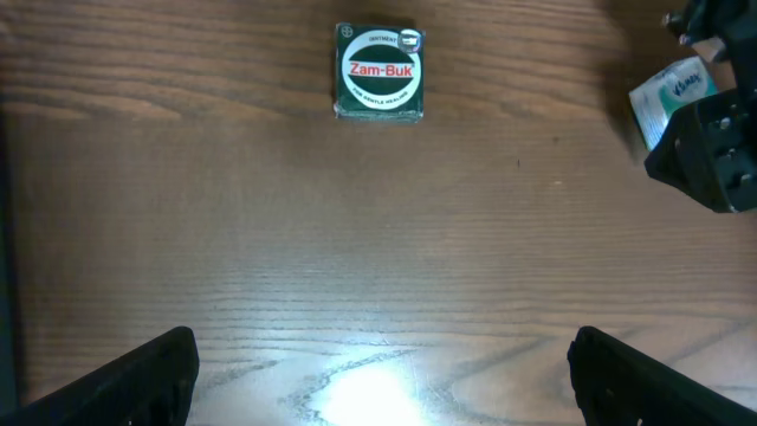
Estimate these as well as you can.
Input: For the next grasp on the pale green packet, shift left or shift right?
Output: right
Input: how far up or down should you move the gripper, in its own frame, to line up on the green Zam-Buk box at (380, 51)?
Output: up 5.6 centimeters
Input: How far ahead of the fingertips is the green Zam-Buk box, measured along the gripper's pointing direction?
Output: approx. 22.2 centimeters
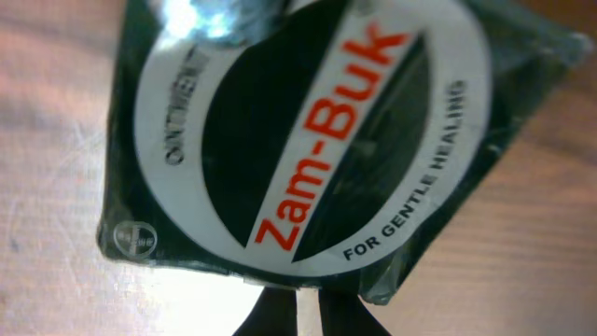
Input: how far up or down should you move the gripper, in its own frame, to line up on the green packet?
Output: up 5.6 centimeters
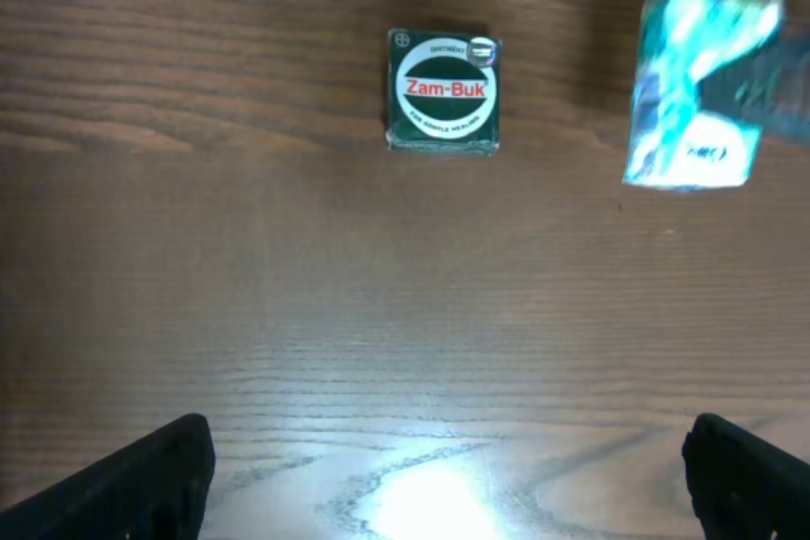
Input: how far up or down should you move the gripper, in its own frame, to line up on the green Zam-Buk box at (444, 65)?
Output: up 5.6 centimeters
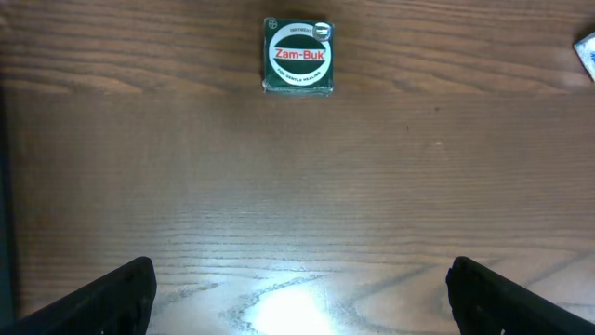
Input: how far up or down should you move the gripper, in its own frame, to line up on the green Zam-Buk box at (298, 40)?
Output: up 5.6 centimeters
